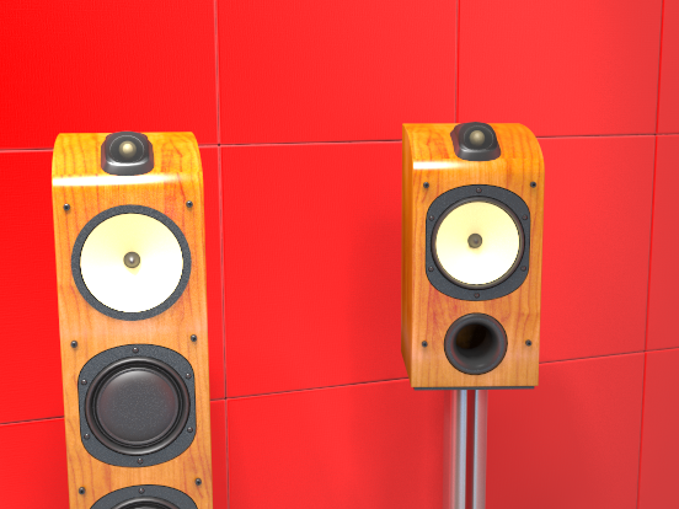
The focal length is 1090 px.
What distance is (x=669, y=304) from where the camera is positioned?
8.25ft

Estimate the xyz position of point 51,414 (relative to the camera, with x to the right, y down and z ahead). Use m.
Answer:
(-0.54, 0.30, 2.04)

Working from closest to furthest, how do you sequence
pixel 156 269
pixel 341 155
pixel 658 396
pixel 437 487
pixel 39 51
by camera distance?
pixel 156 269
pixel 39 51
pixel 341 155
pixel 437 487
pixel 658 396

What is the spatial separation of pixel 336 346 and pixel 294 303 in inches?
5.2

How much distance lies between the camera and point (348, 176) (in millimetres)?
2182

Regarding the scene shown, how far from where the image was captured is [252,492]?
2209 mm

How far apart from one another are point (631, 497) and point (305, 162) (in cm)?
115

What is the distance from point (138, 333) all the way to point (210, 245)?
0.58m

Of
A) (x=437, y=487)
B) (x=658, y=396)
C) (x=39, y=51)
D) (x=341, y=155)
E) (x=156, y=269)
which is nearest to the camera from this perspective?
(x=156, y=269)

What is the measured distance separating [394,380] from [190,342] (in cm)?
82

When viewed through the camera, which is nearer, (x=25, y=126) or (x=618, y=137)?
(x=25, y=126)

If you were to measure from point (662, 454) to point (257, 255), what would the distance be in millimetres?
1132

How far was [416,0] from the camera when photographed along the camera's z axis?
2179 mm

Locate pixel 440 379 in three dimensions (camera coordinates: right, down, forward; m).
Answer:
(0.16, 0.20, 1.72)

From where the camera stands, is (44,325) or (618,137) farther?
(618,137)

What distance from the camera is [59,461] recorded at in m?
2.06

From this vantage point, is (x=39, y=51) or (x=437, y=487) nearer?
(x=39, y=51)

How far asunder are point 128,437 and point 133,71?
0.75 metres

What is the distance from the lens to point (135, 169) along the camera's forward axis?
1.51m

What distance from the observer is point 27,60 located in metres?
1.94

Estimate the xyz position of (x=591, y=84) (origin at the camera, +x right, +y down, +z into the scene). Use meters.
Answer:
(0.54, -0.37, 2.35)

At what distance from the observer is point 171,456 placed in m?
1.57

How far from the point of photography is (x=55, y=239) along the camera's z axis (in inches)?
58.9
